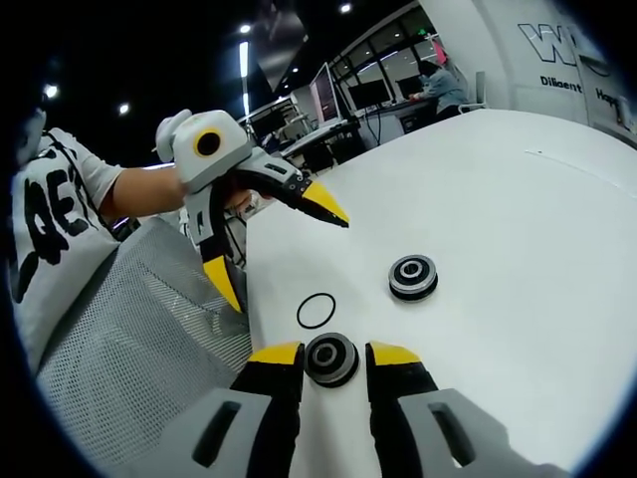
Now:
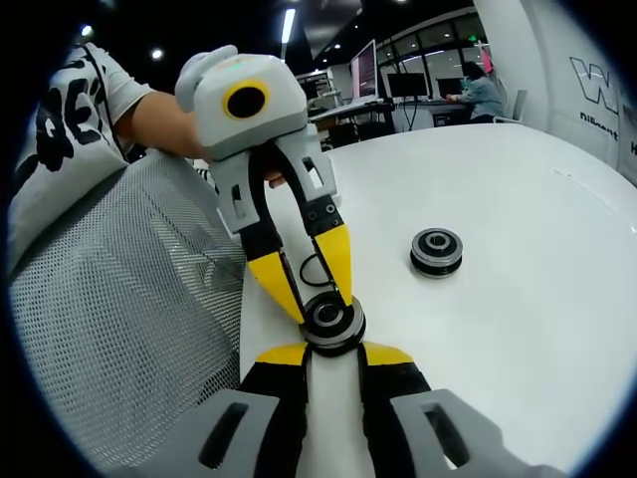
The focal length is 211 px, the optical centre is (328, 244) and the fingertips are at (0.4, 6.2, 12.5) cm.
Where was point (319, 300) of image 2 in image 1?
[317, 342]
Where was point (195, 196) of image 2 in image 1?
[187, 258]
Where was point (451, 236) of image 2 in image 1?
[423, 260]
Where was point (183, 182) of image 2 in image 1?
[174, 247]
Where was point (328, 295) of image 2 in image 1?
[323, 337]
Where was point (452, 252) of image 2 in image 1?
[426, 276]
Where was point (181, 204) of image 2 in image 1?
[176, 268]
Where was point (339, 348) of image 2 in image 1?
[338, 381]
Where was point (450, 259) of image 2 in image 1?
[425, 283]
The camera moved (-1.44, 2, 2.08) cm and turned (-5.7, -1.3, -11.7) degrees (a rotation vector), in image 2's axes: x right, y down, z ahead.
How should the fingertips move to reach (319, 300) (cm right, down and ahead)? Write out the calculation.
Match in image 1: (317, 342)
Lens distortion: too large to triangulate
Depth by eye ≈ 13.7 cm
Right of the camera = (x - centre x) · depth / focal length = (319 - 328) · 13.7 / 211 = -0.6 cm
Down from the camera = (y - centre y) · depth / focal length = (300 - 244) · 13.7 / 211 = 3.6 cm
Offset = (right, down, depth) - fingertips = (-0.6, 3.6, 13.7) - (0.4, 6.2, 12.5) = (-1.0, -2.6, 1.2) cm
Would the fingertips close on that exact spot? no
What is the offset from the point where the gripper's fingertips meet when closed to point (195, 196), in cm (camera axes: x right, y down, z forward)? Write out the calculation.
Match in image 1: (187, 258)
Lens distortion: too large to triangulate
Depth by eye ≈ 23.3 cm
Right of the camera ≈ -17.5 cm
Down from the camera ≈ -6.3 cm
Offset = (right, down, depth) - fingertips = (-17.5, -6.3, 23.3) - (0.4, 6.2, 12.5) = (-17.9, -12.5, 10.8) cm
Would the fingertips close on that exact spot? no
